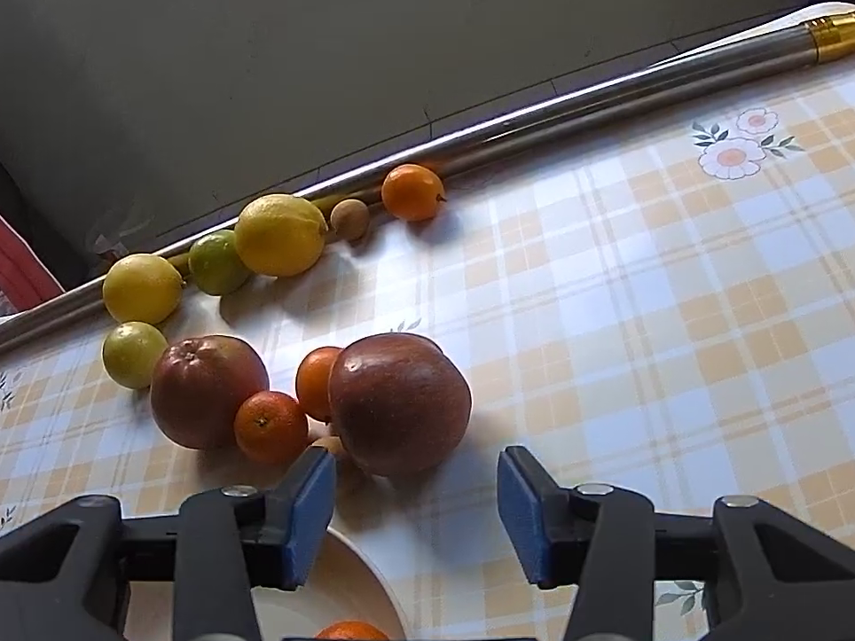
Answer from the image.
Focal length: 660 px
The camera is 24.5 centimeters above the table.
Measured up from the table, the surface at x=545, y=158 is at 0.0 centimeters.
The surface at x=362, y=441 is 4.2 centimeters above the table.
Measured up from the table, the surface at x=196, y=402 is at 4.1 centimeters.
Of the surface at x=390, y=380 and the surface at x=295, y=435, the surface at x=295, y=435 is lower.
